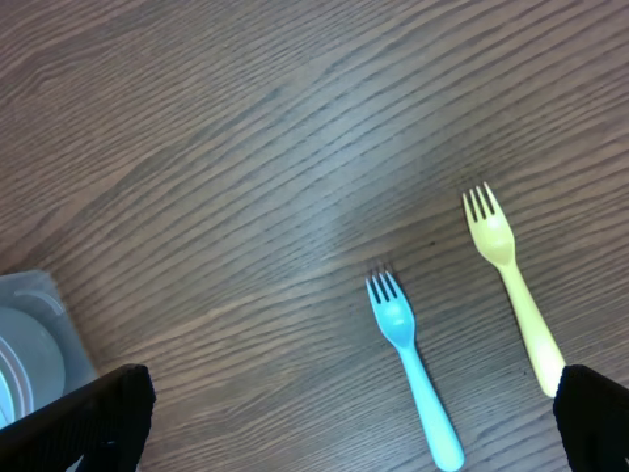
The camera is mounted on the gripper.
tool tip to the fork near (391, 306), distance please
[mm] Reply in plain English.

About 203mm straight-line.

